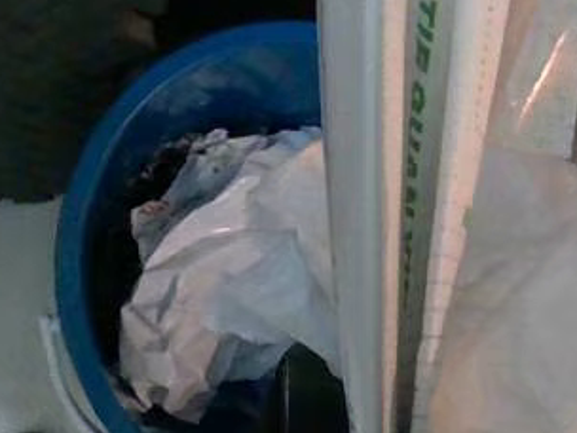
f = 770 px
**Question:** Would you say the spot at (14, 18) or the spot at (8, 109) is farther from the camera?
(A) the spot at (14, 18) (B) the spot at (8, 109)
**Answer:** B

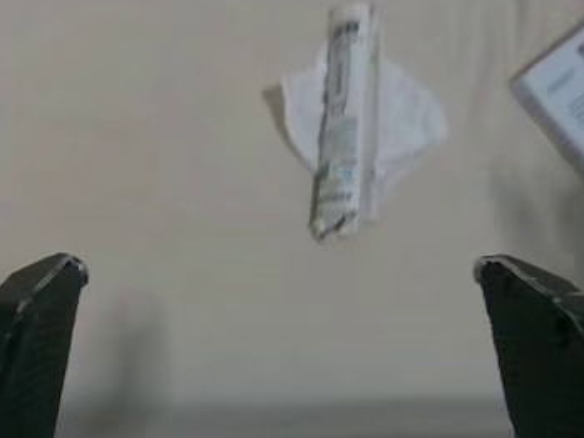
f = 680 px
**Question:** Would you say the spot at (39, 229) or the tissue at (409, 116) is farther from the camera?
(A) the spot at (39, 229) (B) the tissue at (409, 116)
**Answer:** B

